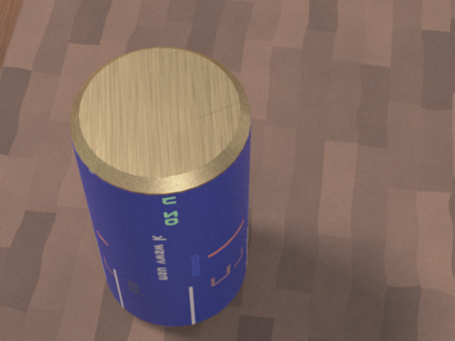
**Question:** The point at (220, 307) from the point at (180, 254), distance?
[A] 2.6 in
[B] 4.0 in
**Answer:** A

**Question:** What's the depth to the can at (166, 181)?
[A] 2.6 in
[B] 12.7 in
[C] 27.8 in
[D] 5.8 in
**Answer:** B

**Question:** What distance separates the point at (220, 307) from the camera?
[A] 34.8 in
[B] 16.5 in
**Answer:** B

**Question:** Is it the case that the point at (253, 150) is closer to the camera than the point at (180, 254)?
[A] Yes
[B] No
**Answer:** B

